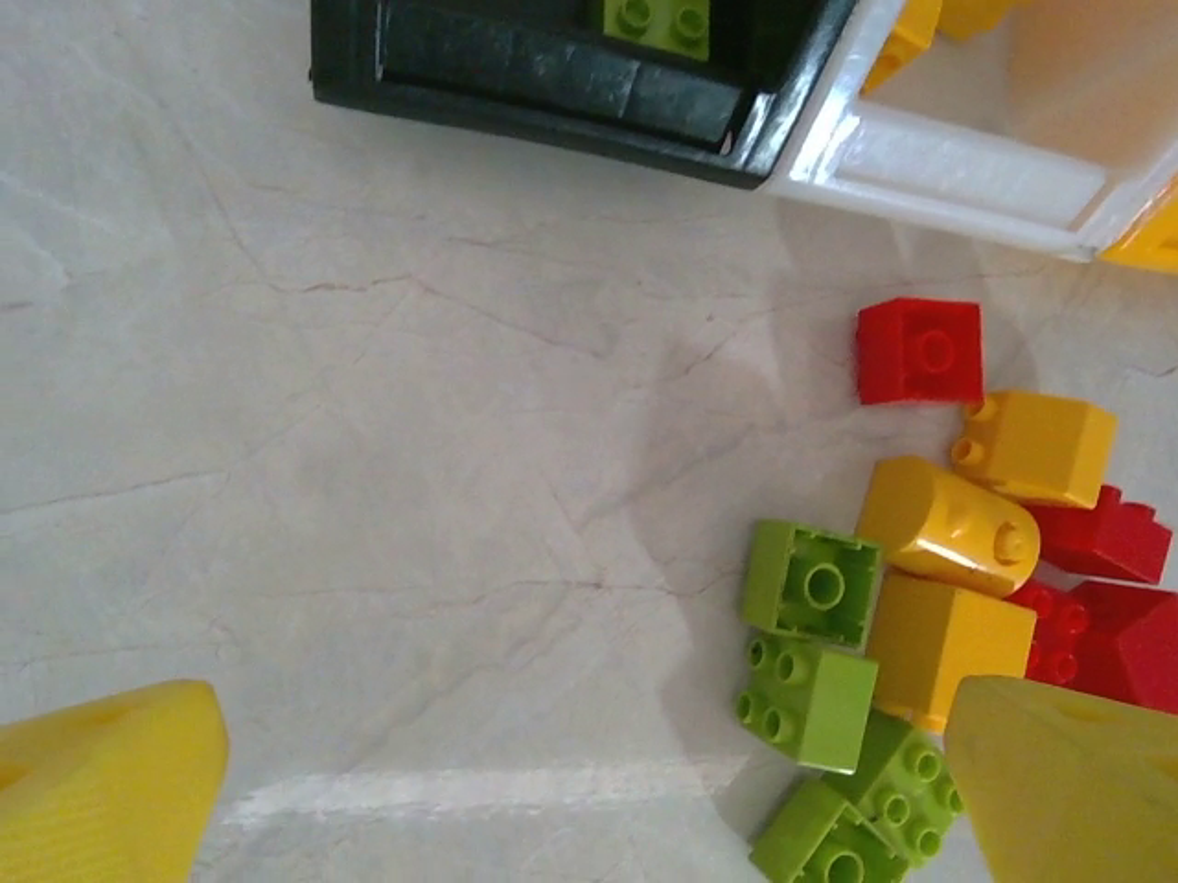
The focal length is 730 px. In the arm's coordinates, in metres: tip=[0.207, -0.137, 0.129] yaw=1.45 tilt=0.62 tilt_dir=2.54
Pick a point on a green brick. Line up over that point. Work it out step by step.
Green brick: pixel (807, 698)
Where the gripper would land: (453, 604)
Error right in the image ≈ 0.092 m
Error up in the image ≈ -0.026 m
Image right, in the arm's axes = (cos(yaw), sin(yaw)) = (cos(1.45), sin(1.45)) = (0.121, 0.993)
Image up, in the arm's axes = (-sin(yaw), cos(yaw)) = (-0.993, 0.121)
Move = error right × image right + error up × image up = 0.092 × (0.121, 0.993) + (-0.026) × (-0.993, 0.121) = (0.037, 0.088) m
Target = tip + move = (0.207, -0.137) + (0.037, 0.088) = (0.244, -0.049) m
Length of the move = √(0.037² + 0.088²) = 0.095 m
Lined up to begin with (within 0.02 m)? 0.095 ≥ 0.02, so no
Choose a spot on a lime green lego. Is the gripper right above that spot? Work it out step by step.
Lime green lego: pixel (812, 578)
Where the gripper would land: (453, 604)
Error right in the image ≈ 0.105 m
Error up in the image ≈ 0.005 m
Image right, in the arm's axes = (cos(yaw), sin(yaw)) = (cos(1.45), sin(1.45)) = (0.121, 0.993)
Image up, in the arm's axes = (-sin(yaw), cos(yaw)) = (-0.993, 0.121)
Move = error right × image right + error up × image up = 0.105 × (0.121, 0.993) + 0.005 × (-0.993, 0.121) = (0.008, 0.105) m
Target = tip + move = (0.207, -0.137) + (0.008, 0.105) = (0.215, -0.032) m
Length of the move = √(0.008² + 0.105²) = 0.105 m
Lined up (within 0.02 m)? 0.105 ≥ 0.02, so no
